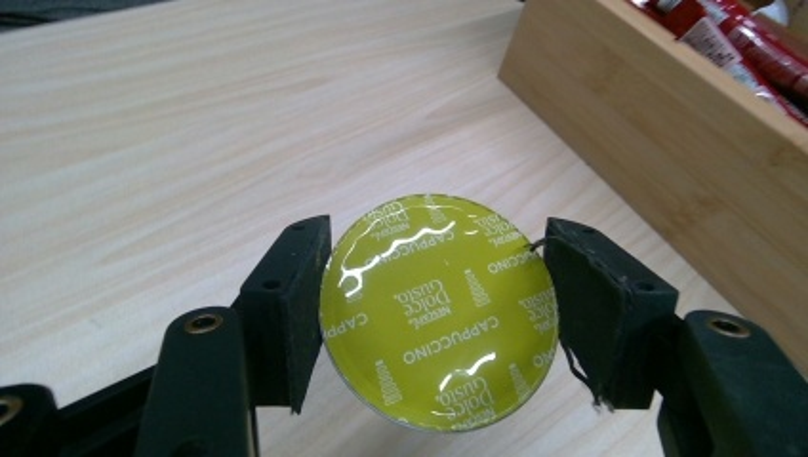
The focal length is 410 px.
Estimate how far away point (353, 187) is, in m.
0.210
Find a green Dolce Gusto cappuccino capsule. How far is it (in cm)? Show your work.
Pixel: (439, 318)
Opposite edges: (439, 195), (439, 431)
Size in the image = 431 - 195 = 236 px
Physical size ≈ 4.9 cm
Distance = focal length × physical size / size in the image = 410 × 4.9 / 236 = 8.5 cm
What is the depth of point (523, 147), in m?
0.241
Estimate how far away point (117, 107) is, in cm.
22.0
